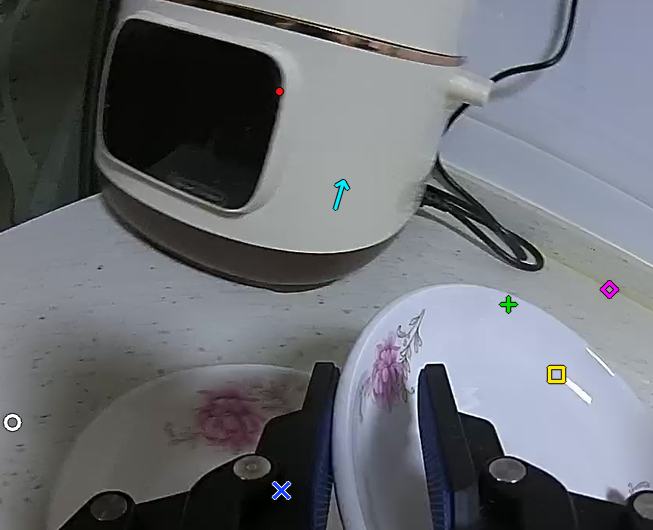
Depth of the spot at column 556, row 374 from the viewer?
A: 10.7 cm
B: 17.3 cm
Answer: B: 17.3 cm
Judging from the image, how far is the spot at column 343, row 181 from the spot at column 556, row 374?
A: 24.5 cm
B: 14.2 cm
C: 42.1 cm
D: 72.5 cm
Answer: B: 14.2 cm
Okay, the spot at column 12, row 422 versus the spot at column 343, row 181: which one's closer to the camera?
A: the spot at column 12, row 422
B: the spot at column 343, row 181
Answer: A: the spot at column 12, row 422
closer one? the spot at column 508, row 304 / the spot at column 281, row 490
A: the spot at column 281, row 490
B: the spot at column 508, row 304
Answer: A: the spot at column 281, row 490
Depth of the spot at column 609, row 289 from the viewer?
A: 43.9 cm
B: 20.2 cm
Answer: A: 43.9 cm
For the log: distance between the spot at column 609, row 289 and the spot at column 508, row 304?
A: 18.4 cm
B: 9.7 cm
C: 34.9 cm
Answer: C: 34.9 cm
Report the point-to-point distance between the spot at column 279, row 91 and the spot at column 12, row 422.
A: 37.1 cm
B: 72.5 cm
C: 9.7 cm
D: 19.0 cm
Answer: D: 19.0 cm
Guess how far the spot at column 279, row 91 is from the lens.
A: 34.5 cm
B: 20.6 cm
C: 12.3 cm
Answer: B: 20.6 cm
